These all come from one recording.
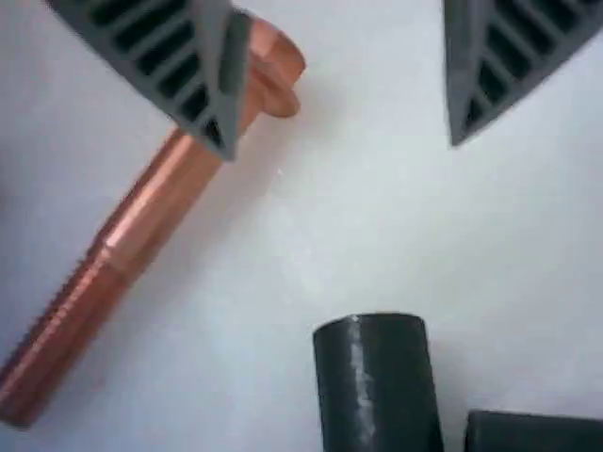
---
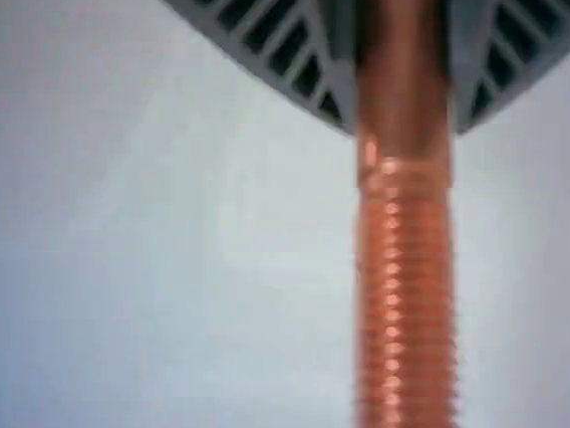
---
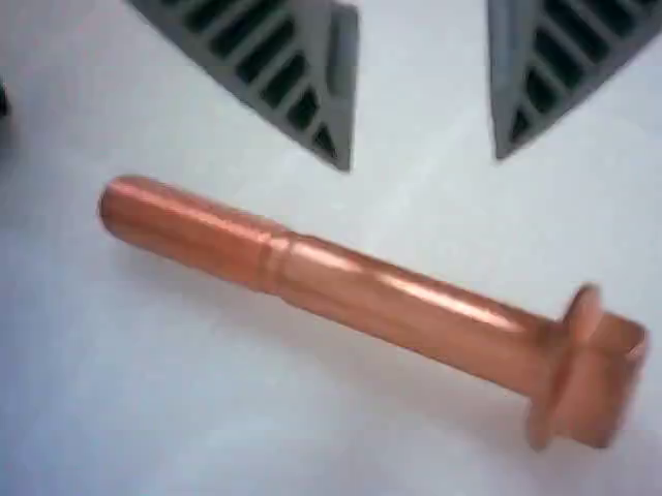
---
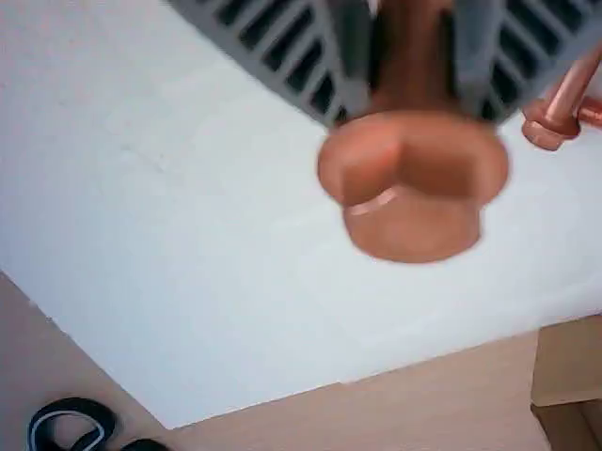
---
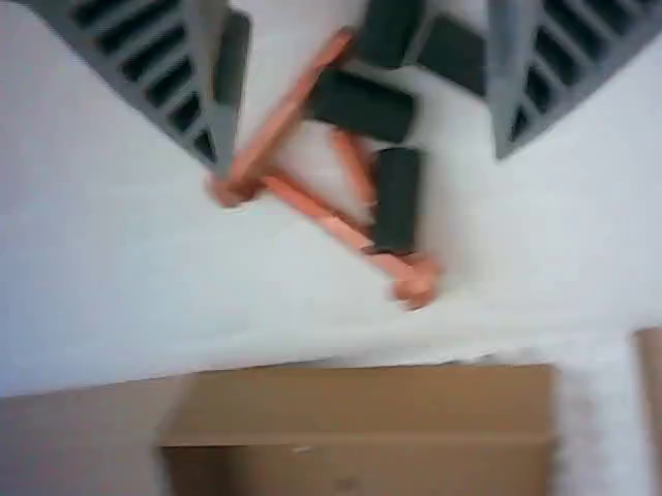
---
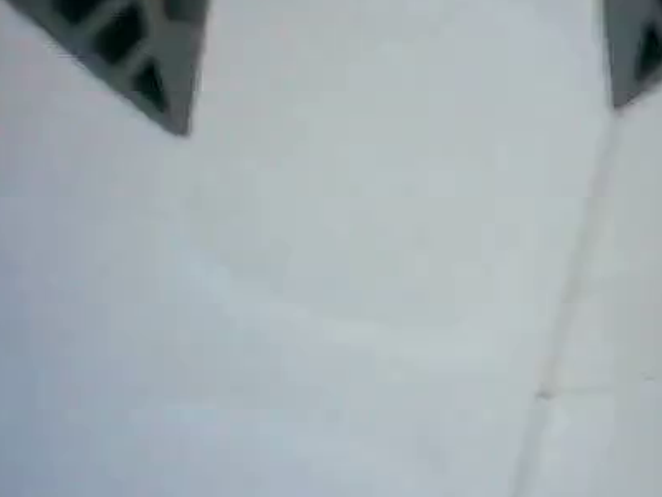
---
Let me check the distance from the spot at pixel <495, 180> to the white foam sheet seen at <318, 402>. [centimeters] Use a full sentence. Going straight from the spot at pixel <495, 180> to the white foam sheet seen at <318, 402> covers 8.7 cm.
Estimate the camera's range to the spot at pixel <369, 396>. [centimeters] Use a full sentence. From the lens, the spot at pixel <369, 396> is about 22.2 cm away.
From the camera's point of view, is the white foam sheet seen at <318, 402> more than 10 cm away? yes
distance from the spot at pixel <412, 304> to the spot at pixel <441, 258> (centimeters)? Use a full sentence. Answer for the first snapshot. The straight-line distance between the spot at pixel <412, 304> and the spot at pixel <441, 258> is 2.4 cm.
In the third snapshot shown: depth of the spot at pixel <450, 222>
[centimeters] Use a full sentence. The range from the camera to the spot at pixel <450, 222> is 15.8 cm.
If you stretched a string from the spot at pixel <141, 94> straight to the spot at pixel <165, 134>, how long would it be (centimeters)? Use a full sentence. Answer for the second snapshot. The distance from the spot at pixel <141, 94> to the spot at pixel <165, 134> is 1.2 cm.
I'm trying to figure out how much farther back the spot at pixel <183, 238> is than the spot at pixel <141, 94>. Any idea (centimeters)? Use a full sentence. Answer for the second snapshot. Compared with the spot at pixel <141, 94>, the spot at pixel <183, 238> is farther from the lens by 2.3 cm.
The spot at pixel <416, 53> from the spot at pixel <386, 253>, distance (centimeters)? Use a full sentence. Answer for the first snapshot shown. The spot at pixel <416, 53> and the spot at pixel <386, 253> sit about 7.4 cm from each other.
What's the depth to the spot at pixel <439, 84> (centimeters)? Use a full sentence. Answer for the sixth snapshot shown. The image puts the spot at pixel <439, 84> at a depth of 23.4 cm.
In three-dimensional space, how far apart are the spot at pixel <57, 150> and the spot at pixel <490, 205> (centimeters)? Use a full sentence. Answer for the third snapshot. The direct distance between the spot at pixel <57, 150> and the spot at pixel <490, 205> works out to 14.6 cm.
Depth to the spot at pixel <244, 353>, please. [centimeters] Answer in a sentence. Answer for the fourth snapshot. The camera's distance to the spot at pixel <244, 353> comes out to 27.3 cm.
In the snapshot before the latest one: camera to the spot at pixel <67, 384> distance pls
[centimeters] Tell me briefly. The spot at pixel <67, 384> sits 27.0 cm from the camera.
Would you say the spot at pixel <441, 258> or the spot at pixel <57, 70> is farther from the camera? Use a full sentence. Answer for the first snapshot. Depth comparison of the spot at pixel <441, 258> and the spot at pixel <57, 70>: the farther is the spot at pixel <441, 258>.
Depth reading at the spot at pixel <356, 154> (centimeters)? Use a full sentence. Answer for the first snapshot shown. In camera coordinates, the spot at pixel <356, 154> has a depth of 15.4 cm.
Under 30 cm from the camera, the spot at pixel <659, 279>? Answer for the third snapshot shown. yes
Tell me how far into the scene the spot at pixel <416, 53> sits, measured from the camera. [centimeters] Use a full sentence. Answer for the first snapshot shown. The estimated depth of the spot at pixel <416, 53> from the camera is 14.0 cm.
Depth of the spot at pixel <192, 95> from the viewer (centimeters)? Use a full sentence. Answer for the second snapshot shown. From where the picture was taken, the spot at pixel <192, 95> is about 12.5 cm away.
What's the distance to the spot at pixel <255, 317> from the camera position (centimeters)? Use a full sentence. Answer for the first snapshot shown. The spot at pixel <255, 317> lies at roughly 18.3 cm from the camera.
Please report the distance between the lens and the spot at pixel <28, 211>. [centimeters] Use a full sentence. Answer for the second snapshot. The spot at pixel <28, 211> has a depth from the camera of 12.9 cm.
